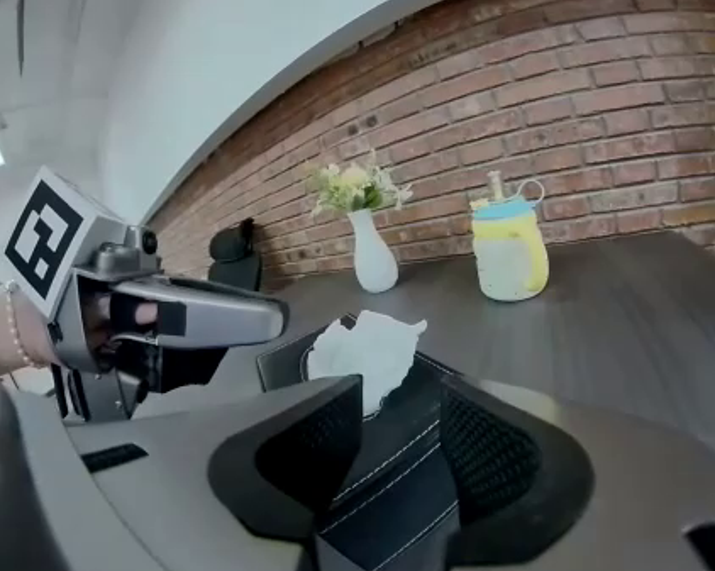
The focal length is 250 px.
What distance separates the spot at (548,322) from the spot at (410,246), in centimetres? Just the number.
50.3
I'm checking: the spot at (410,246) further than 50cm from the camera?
yep
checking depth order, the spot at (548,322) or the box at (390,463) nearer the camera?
box at (390,463)
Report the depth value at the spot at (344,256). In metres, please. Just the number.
0.915
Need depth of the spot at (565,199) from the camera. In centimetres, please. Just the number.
46.2
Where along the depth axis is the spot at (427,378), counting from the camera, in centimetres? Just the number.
16.9
